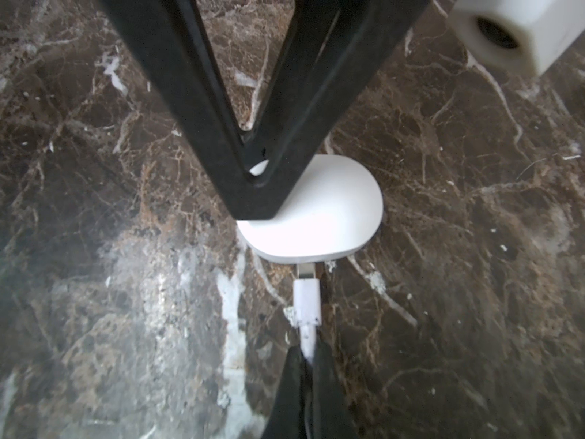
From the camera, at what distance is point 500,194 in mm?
127

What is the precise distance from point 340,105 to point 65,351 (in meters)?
0.131

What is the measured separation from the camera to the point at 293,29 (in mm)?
85

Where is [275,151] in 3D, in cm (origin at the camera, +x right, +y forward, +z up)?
(-0.5, 7.2, 1.8)

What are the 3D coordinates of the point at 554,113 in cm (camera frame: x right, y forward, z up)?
(17.0, 14.6, 6.4)

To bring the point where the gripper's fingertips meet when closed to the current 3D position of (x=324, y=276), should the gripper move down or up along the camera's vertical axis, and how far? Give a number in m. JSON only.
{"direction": "up", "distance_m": 0.026}

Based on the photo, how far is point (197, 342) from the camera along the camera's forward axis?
0.338 feet

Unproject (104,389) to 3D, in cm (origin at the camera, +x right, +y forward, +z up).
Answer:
(-7.1, 9.8, -6.0)

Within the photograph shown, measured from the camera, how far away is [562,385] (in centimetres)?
10.0

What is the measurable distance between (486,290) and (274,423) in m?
0.110

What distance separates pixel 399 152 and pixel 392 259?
5.8cm

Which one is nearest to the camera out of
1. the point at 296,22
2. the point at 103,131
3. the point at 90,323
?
the point at 296,22

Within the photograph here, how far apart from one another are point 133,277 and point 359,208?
0.329 ft

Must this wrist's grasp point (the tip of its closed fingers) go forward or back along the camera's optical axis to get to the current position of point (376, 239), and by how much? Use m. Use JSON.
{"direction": "forward", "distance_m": 0.023}

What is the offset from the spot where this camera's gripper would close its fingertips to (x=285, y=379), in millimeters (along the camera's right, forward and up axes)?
(-9, -20, 5)

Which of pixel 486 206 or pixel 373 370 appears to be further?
pixel 486 206

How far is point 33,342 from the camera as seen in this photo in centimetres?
10.3

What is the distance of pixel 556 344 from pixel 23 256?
23.9 cm

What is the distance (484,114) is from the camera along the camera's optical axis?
144 mm

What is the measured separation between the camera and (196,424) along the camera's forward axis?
0.311 ft

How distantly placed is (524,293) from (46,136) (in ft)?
0.810

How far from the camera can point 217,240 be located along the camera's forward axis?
116 millimetres

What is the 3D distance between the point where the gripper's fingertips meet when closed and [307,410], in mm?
16

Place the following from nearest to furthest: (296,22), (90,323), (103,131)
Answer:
(296,22)
(90,323)
(103,131)

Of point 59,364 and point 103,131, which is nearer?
point 59,364

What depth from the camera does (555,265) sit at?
11.6 centimetres

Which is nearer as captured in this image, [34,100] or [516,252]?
[516,252]
